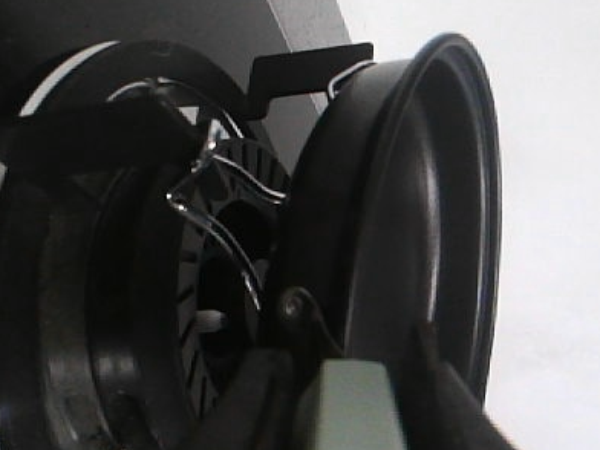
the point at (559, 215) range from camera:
0.598 meters.
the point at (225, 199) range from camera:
0.220 meters.
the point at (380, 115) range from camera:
0.174 meters.
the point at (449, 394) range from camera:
0.103 meters.
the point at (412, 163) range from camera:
0.281 meters.
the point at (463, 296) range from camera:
0.305 meters.
